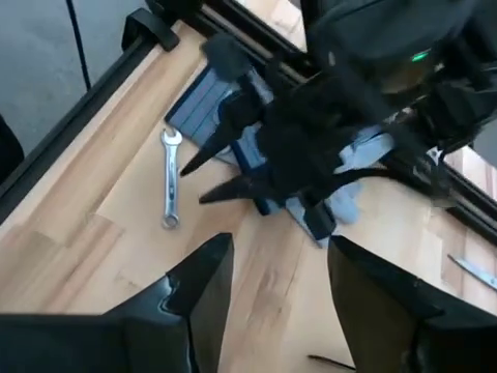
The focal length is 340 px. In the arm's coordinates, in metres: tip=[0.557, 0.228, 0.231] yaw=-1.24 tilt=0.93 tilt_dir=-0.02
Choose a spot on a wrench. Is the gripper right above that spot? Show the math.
Wrench: at (171, 141)
Where the gripper would land: (154, 320)
Offset right in the picture ≈ -0.009 m, ignoring height (the point only appears right of the landing spot because of the viewpoint)
Offset up in the picture ≈ 0.177 m
Picture right, in the arm's axes = (cos(yaw), sin(yaw)) = (cos(-1.24), sin(-1.24)) = (0.325, -0.946)
Picture up, in the arm's axes = (-sin(yaw), cos(yaw)) = (0.946, 0.325)
Move = offset right × picture right + offset up × picture up = -0.009 × (0.325, -0.946) + 0.177 × (0.946, 0.325) = (0.165, 0.066) m
New position = tip + move = (0.557, 0.228) + (0.165, 0.066) = (0.722, 0.294) m
Length of the move = √(0.165² + 0.066²) = 0.178 m
Lined up (within 0.02 m)? 0.178 ≥ 0.02, so no
